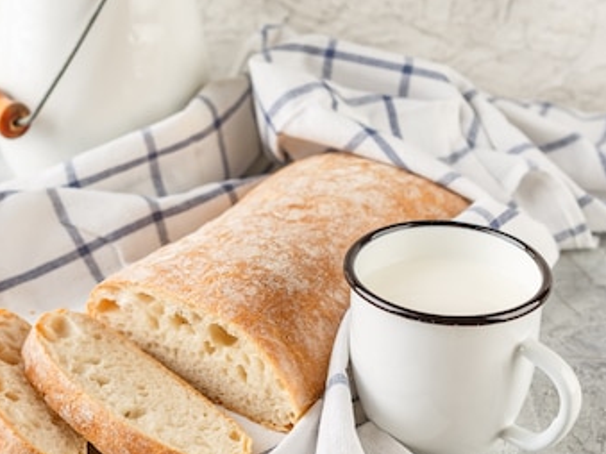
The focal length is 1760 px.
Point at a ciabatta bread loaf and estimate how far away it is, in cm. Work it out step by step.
Pixel: (263, 281)
Edges: (159, 360), (410, 174)
Apparent size = √((410 - 159)² + (360 - 174)²) = 312 px
Physical size ≈ 14.9 cm
Depth = focal length × physical size / apparent size = 1760 × 14.9 / 312 = 84.1 cm
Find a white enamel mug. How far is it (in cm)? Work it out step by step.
Pixel: (453, 338)
Edges: (395, 226), (524, 449)
Apparent size = √((524 - 395)² + (449 - 226)²) = 258 px
Physical size ≈ 11.5 cm
Depth = focal length × physical size / apparent size = 1760 × 11.5 / 258 = 78.4 cm
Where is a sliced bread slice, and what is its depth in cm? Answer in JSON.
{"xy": [134, 408], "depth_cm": 79.6}
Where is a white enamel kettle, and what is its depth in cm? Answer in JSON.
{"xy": [86, 0], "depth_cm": 98.3}
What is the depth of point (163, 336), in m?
0.836
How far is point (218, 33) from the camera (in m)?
1.154
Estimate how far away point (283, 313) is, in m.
0.821
